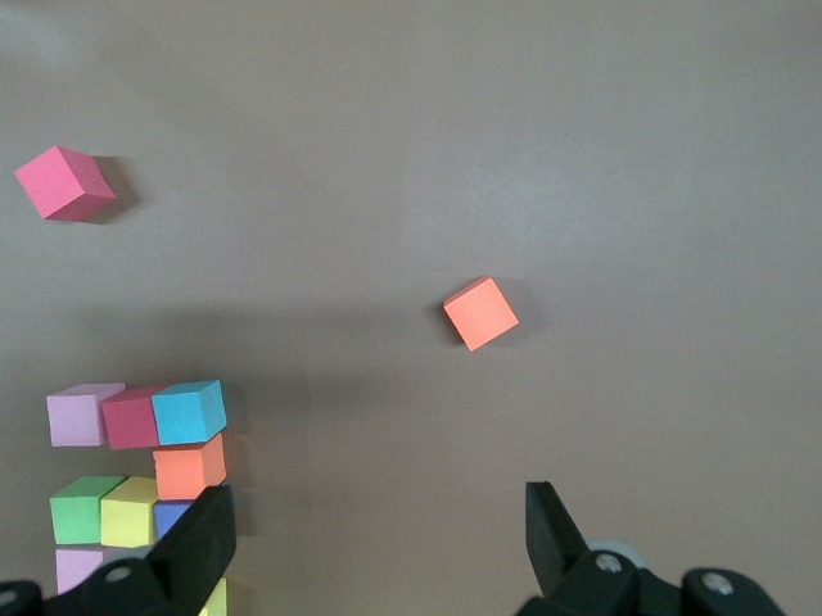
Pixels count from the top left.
For the orange block at 480,313 to get to the red block at 126,411, it must be dragged across the image to the left.
The way the red block at 126,411 must go, vertically in the frame, to land at the orange block at 480,313 is up.
The horizontal direction the blue block at 189,410 must move in the image to reach the orange block at 480,313 is right.
Carrying the orange block at 480,313 to the purple block at 75,417 means a horizontal move to the left in the frame.
Considering only the image's vertical axis, the way the orange block at 480,313 lies from the blue block at 189,410 is up.
The way the orange block at 480,313 must go, vertically in the frame, to land at the purple block at 75,417 is down.
